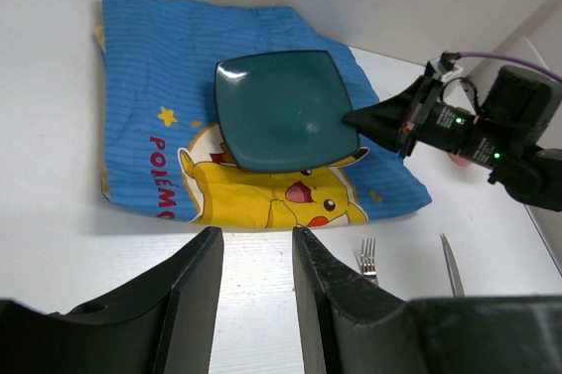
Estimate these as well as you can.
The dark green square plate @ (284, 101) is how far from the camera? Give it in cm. 53.5 cm
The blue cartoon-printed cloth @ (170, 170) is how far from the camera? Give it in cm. 46.2 cm
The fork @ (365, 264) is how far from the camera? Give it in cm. 52.8 cm
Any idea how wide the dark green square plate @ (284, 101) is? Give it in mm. 183 mm
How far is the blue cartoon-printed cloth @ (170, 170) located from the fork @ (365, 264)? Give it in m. 0.286 m
